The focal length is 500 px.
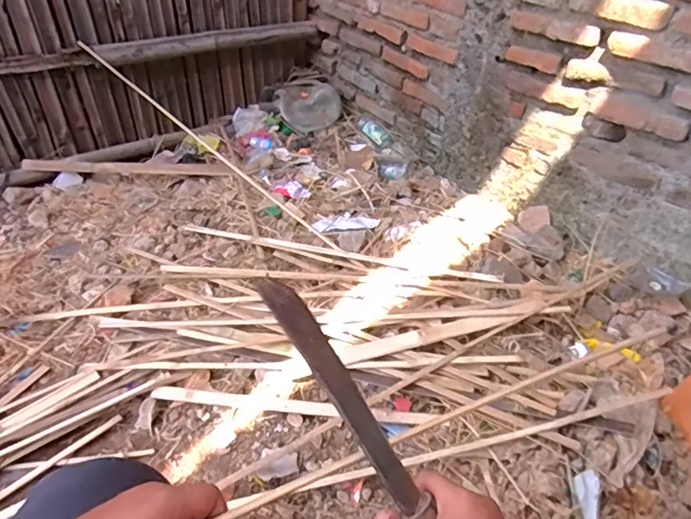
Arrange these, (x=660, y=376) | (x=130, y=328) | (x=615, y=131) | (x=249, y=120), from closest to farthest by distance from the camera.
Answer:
(x=660, y=376), (x=130, y=328), (x=615, y=131), (x=249, y=120)

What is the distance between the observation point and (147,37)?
1.493 m

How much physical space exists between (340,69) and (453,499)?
1.694 m

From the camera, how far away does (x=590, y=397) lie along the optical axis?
3.115 ft

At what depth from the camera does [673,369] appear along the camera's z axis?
3.357 feet

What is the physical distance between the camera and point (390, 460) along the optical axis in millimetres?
395

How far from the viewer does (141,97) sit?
5.228 feet

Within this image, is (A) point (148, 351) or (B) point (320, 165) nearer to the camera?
(A) point (148, 351)

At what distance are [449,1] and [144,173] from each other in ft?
3.340

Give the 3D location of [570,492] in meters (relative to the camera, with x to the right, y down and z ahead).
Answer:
(0.376, 0.389, 0.838)

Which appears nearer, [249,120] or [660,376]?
[660,376]

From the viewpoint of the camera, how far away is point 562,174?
1304mm

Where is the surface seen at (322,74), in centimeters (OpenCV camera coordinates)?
(-8.5, -69.2, 188.1)

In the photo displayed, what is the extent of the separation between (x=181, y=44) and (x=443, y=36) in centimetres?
79.8

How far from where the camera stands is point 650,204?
3.941 ft

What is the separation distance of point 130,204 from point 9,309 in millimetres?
420

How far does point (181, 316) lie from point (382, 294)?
45.1 cm

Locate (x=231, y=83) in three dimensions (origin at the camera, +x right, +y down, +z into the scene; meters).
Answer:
(-0.397, -0.613, 1.753)

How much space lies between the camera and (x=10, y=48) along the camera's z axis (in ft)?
4.285

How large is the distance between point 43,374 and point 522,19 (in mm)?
1362

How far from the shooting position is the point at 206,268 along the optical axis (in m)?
1.254

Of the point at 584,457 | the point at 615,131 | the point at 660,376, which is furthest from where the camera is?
the point at 615,131

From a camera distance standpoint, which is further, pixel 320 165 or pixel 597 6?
pixel 320 165
